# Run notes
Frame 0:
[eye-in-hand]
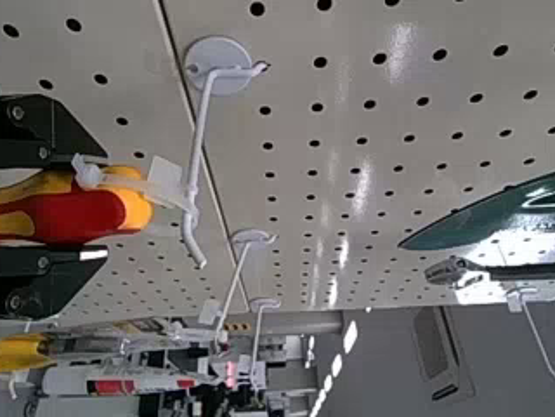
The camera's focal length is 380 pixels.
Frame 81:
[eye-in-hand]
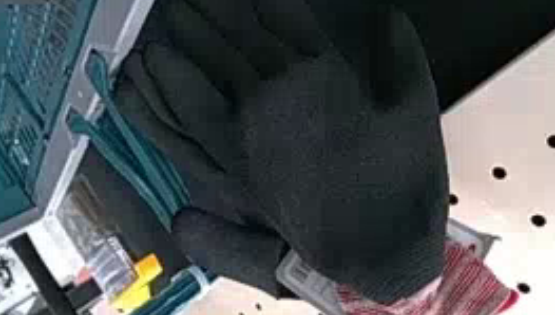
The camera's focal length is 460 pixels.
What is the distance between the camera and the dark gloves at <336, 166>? 197 mm
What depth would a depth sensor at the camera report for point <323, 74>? 202 mm
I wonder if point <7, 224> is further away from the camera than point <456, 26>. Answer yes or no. yes
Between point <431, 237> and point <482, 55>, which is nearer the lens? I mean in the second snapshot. point <431, 237>
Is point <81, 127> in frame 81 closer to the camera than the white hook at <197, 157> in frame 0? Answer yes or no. no
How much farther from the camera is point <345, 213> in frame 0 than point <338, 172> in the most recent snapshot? 109 mm
